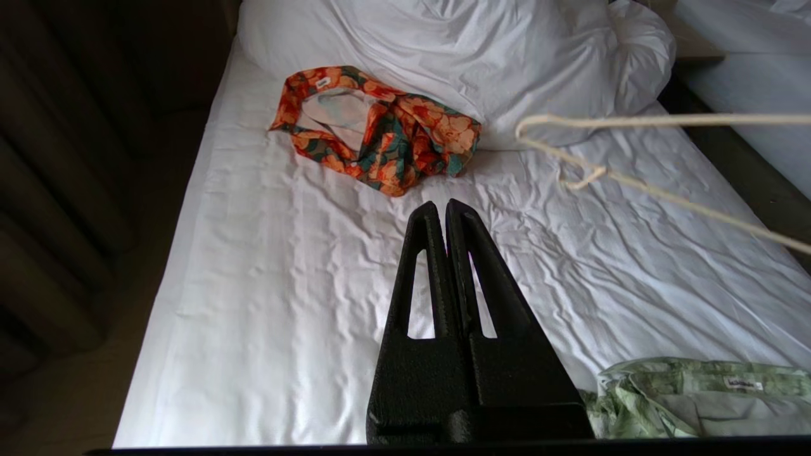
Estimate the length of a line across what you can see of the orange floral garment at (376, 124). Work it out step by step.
Actual span: about 20.0 cm
Edges: (352, 176), (393, 88)
Span in the image = sqrt((393 - 352)^2 + (176 - 88)^2) = 97 px
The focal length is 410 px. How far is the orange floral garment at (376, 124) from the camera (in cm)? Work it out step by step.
Depth = focal length * actual span / span in the image = 410 * 20.0 / 97 = 84.5 cm
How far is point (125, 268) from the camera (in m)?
1.326
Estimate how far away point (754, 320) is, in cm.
66.4
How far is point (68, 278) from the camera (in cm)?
113.6
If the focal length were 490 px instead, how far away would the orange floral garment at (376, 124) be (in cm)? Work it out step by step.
Depth = focal length * actual span / span in the image = 490 * 20.0 / 97 = 101.0 cm
